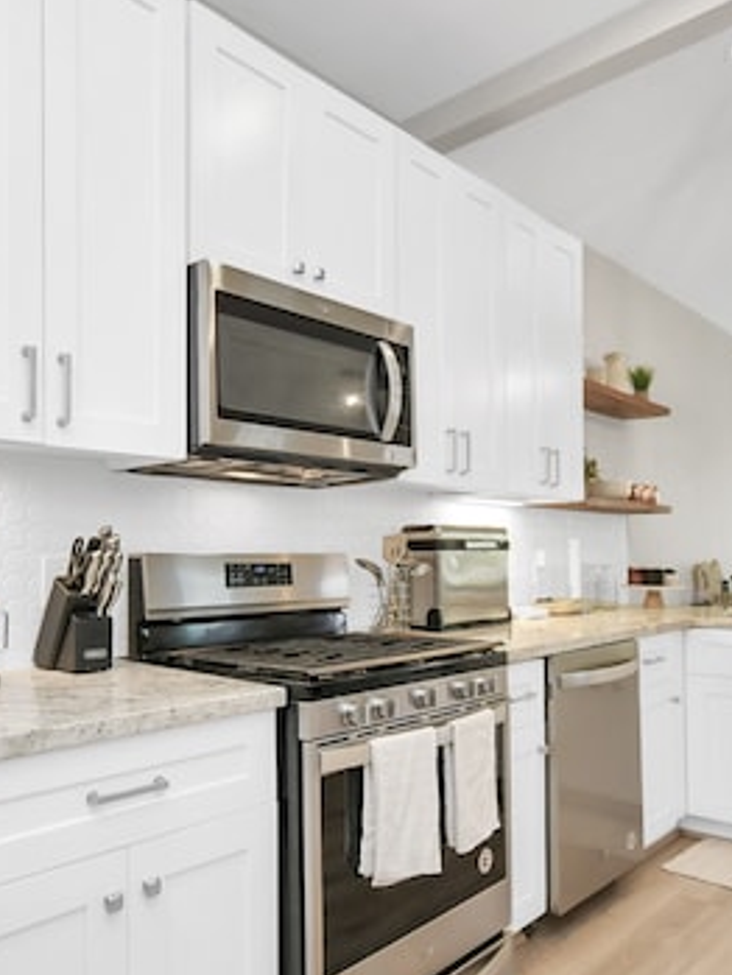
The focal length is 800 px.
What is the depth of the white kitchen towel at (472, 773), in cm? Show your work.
Edge pixels: (469, 714), (473, 850)
Real size ≈ 34.0 cm
Size in the image = √((473 − 469)² + (850 − 714)²) = 136 px
Depth = focal length × real size ÷ size in the image = 800 × 34.0 ÷ 136 = 200.0 cm
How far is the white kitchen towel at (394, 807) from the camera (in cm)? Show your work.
Edge pixels: (397, 733), (401, 882)
Real size ≈ 33.0 cm
Size in the image = √((401 − 397)² + (882 − 733)²) = 149 px
Depth = focal length × real size ÷ size in the image = 800 × 33.0 ÷ 149 = 177.2 cm
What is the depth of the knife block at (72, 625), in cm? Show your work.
Edge pixels: (60, 577), (60, 671)
Real size ≈ 21.5 cm
Size in the image = 671 − 577 = 94 px
Depth = focal length × real size ÷ size in the image = 800 × 21.5 ÷ 94 = 183.0 cm
